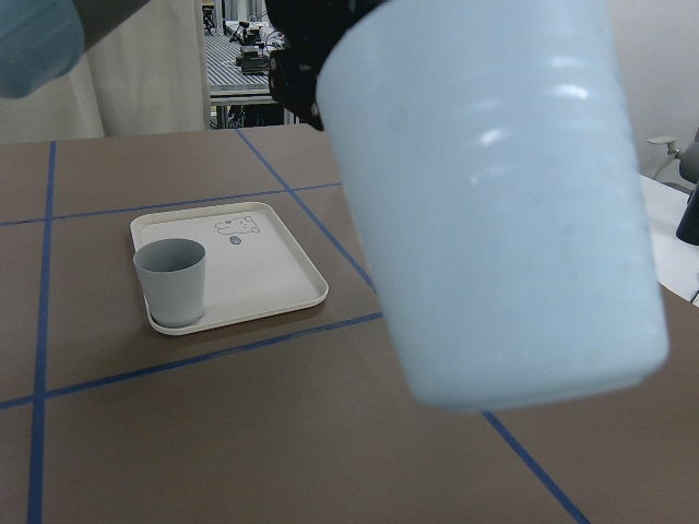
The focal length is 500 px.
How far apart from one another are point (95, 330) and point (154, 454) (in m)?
0.203

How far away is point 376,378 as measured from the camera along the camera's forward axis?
0.537 m

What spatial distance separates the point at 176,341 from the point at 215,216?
0.313 meters

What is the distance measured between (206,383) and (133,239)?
0.321 metres

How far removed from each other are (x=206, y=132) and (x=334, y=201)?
470mm

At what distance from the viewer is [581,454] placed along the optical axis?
469mm

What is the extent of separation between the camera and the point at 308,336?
59.1 centimetres

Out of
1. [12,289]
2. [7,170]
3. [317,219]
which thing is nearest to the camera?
[12,289]

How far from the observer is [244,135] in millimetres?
1215

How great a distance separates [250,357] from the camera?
1.816ft

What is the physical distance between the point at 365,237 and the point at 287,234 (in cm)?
60.6

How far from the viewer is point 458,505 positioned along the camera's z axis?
41.6 cm

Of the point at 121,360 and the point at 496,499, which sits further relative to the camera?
the point at 121,360

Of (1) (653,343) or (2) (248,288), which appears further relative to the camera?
(2) (248,288)

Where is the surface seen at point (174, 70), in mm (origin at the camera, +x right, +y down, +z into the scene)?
(-576, -621, 1648)

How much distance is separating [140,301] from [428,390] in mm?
545

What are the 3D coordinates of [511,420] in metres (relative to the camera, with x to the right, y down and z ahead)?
(0.159, 0.159, 0.500)

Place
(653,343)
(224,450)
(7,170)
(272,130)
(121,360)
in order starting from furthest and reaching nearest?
(272,130) → (7,170) → (121,360) → (224,450) → (653,343)

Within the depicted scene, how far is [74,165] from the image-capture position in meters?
0.986

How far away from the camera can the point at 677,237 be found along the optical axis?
1123 mm

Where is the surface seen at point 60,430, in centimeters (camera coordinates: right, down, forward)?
(-26.2, 15.4, 45.5)

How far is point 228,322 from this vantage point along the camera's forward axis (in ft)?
1.950

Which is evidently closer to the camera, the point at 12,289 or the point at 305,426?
the point at 305,426
